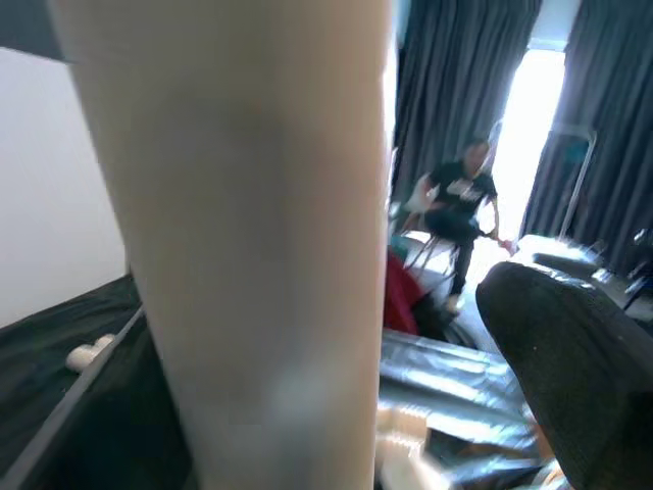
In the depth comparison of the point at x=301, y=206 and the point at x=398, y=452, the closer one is the point at x=301, y=206.
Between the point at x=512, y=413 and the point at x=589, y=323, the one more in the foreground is the point at x=589, y=323.
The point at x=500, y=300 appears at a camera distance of 93 mm.
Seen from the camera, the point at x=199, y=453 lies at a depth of 68 mm.
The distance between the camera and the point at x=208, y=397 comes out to 64 mm.
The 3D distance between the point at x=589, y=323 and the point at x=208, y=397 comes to 62 mm.
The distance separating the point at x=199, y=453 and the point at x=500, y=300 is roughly 68 mm.
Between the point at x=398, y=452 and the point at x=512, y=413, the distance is 232 mm.
